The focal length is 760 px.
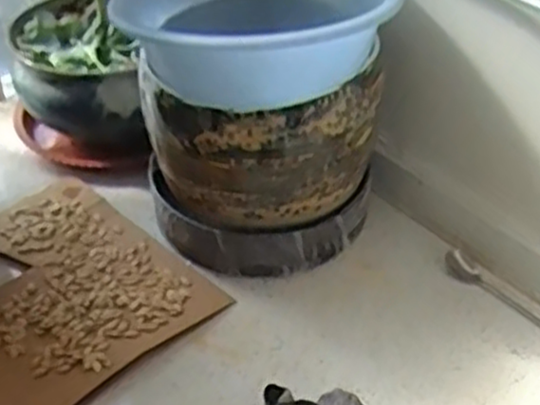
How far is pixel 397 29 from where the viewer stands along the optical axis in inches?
26.78

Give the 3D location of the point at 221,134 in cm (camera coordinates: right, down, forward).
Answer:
(-3.8, -5.3, 60.3)

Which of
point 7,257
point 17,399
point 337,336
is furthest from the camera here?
point 7,257

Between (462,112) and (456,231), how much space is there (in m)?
0.115

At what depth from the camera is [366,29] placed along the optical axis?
60.9 centimetres

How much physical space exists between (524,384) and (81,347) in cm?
36.3

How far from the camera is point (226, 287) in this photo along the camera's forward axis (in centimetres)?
68.6

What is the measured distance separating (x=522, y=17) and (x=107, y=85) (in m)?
0.391

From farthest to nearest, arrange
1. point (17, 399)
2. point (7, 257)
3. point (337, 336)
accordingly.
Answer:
point (7, 257) → point (337, 336) → point (17, 399)

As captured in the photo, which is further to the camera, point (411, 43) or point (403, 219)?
point (403, 219)

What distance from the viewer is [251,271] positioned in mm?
689

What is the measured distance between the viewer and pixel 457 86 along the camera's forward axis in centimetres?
67.1

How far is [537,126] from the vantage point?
0.623 meters

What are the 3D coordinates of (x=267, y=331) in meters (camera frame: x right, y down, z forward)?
(-0.003, 0.111, 0.646)

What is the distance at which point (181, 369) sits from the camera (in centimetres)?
61.6

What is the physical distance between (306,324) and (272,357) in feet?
0.144

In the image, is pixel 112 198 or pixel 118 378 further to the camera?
pixel 112 198

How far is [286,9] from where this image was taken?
2.527 feet

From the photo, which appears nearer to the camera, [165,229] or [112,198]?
[165,229]

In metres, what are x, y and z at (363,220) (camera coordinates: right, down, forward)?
(0.093, 0.018, 0.745)

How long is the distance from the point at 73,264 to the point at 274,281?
18.7cm

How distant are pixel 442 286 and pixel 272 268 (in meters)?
0.159

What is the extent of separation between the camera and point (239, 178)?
633 millimetres
